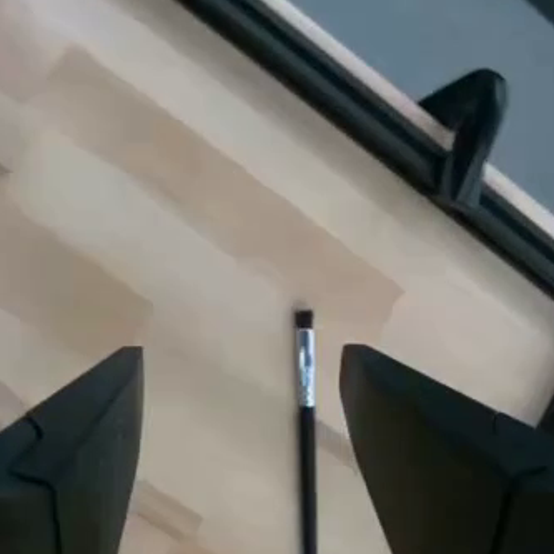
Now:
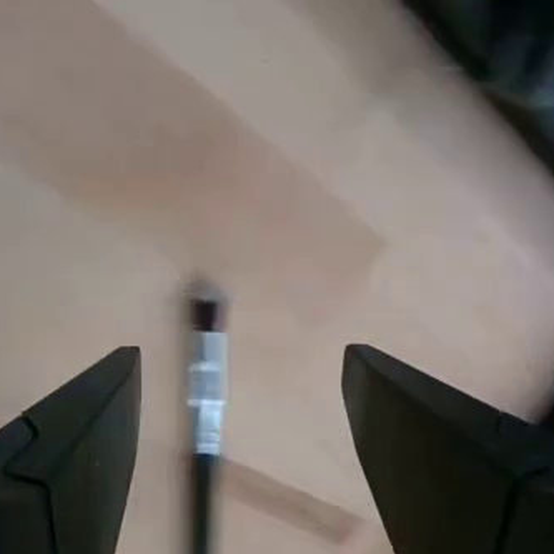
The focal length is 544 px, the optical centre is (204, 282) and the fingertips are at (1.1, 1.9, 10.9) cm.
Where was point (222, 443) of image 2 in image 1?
[315, 402]
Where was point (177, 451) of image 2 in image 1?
[292, 405]
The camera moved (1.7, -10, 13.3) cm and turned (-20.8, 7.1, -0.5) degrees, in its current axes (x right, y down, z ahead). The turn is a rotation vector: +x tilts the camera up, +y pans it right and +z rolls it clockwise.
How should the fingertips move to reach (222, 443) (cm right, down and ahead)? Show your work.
In image 1: (315, 402)
Lens distortion: small
Corrected for the turn = (315, 402) rotated by (20.8, -7.1, 0.5) degrees = (244, 202)
Shift in y = 202 − 443 = -241 px
Pixels from centre = 202 − 282 = -80 px
Depth = (focal length × move down − pixels from centre × move ahead) ÷ shift = (544 × (-10) − (-80) × 13.3) ÷ (-241) = (-5440 − (-1064)) ÷ (-241) = -4376 ÷ (-241) = 18.2 cm
Right of the camera = (x − centre x) × depth ÷ focal length = (222 − 204) × 18.2 ÷ 544 = 0.6 cm
Down from the camera = (y − centre y) × depth ÷ focal length = (443 − 282) × 18.2 ÷ 544 = 5.4 cm
Offset = (right, down, depth) − fingertips = (0.6, 5.4, 18.2) − (1.1, 1.9, 10.9) = (-0.5, 3.5, 7.3) cm
Would closing now pinch that exact spot? no
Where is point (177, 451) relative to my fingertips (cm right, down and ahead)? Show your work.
In image 1: (292, 405)
Lens distortion: small
Corrected for the turn = (292, 405) rotated by (20.8, -7.1, 0.5) degrees = (222, 205)
Shift in y = 205 − 451 = -246 px
Pixels from centre = 205 − 282 = -77 px
Depth = (focal length × move down − pixels from centre × move ahead) ÷ shift = (544 × (-10) − (-77) × 13.3) ÷ (-246) = (-5440 − (-1024.1)) ÷ (-246) = -4415.9 ÷ (-246) = 18.0 cm
Right of the camera = (x − centre x) × depth ÷ focal length = (177 − 204) × 18.0 ÷ 544 = -0.9 cm
Down from the camera = (y − centre y) × depth ÷ focal length = (451 − 282) × 18.0 ÷ 544 = 5.6 cm
Offset = (right, down, depth) − fingertips = (-0.9, 5.6, 18.0) − (1.1, 1.9, 10.9) = (-2.0, 3.7, 7.1) cm
Would closing now pinch that exact spot? no
